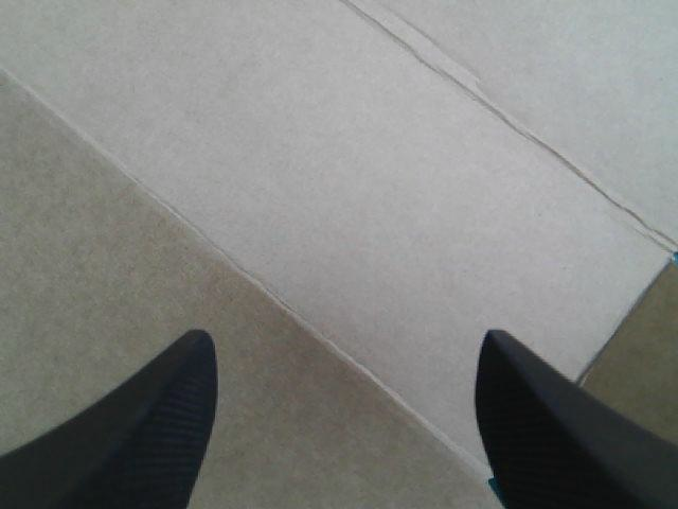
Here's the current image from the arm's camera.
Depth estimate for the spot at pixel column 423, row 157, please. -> 7.6 inches
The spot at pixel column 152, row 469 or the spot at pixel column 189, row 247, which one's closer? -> the spot at pixel column 152, row 469
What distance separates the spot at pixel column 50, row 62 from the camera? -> 8.3 inches
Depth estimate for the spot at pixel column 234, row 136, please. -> 8.0 inches
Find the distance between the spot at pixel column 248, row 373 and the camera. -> 7.9 inches
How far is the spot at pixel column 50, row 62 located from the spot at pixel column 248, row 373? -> 5.8 inches
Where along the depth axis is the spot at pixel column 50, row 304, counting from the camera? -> 8.5 inches
